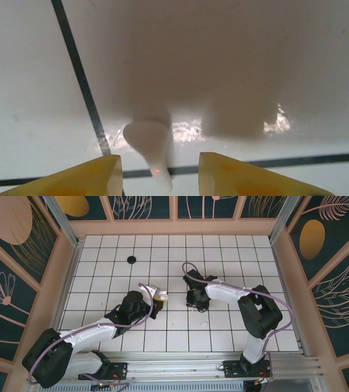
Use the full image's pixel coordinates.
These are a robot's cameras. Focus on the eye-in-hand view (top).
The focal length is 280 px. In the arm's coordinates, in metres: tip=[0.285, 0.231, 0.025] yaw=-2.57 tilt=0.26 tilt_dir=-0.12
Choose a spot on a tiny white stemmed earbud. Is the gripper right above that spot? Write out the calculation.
Tiny white stemmed earbud: at (148, 143)
Spot straight below the gripper: (166, 145)
Gap right in the image: about -0.007 m
Gap up in the image: about 0.001 m
Image right, in the arm's axes = (cos(yaw), sin(yaw)) = (cos(-2.57), sin(-2.57)) = (-0.841, -0.541)
Image up, in the arm's axes = (-sin(yaw), cos(yaw)) = (0.541, -0.841)
Move = gap right * image right + gap up * image up = -0.007 * (-0.841, -0.541) + 0.001 * (0.541, -0.841) = (0.006, 0.003) m
Target = tip + move = (0.285, 0.231) + (0.006, 0.003) = (0.291, 0.234) m
Length of the move = sqrt(0.006^2 + 0.003^2) = 0.007 m
Lined up (within 0.02 m)? 0.007 < 0.02, so yes
